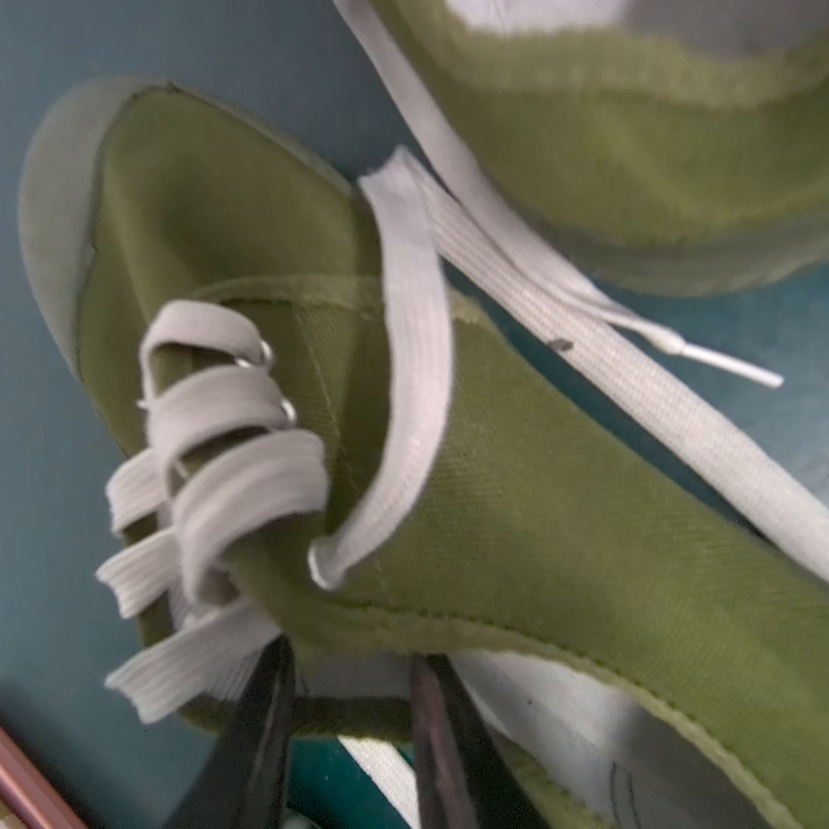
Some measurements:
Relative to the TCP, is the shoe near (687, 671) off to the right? Yes
